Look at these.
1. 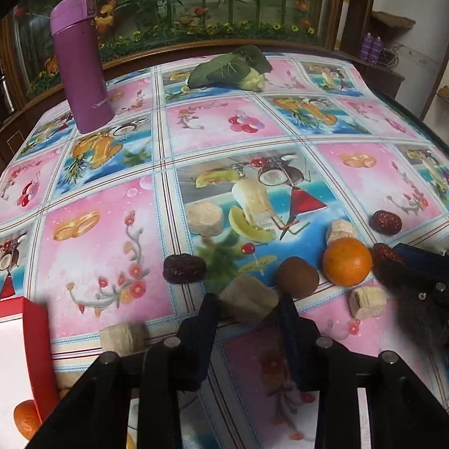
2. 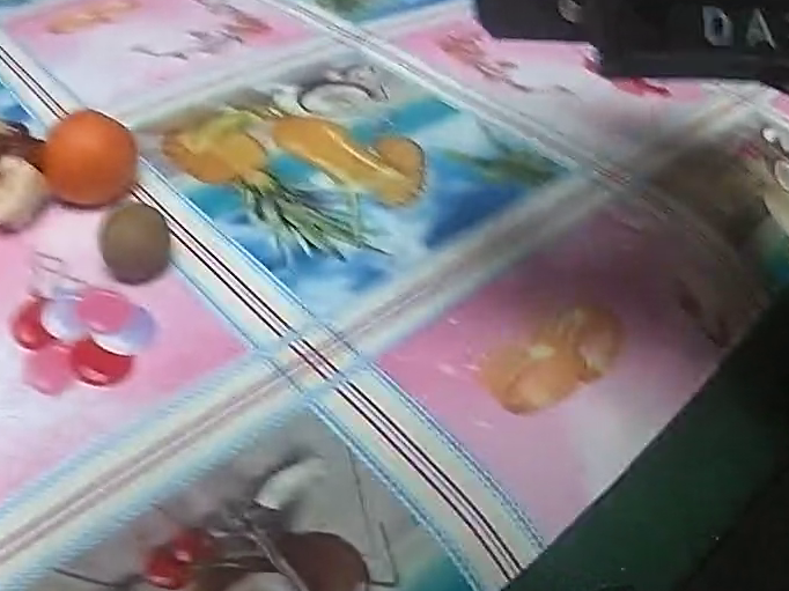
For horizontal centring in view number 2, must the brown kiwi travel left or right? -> right
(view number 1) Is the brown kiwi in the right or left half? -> right
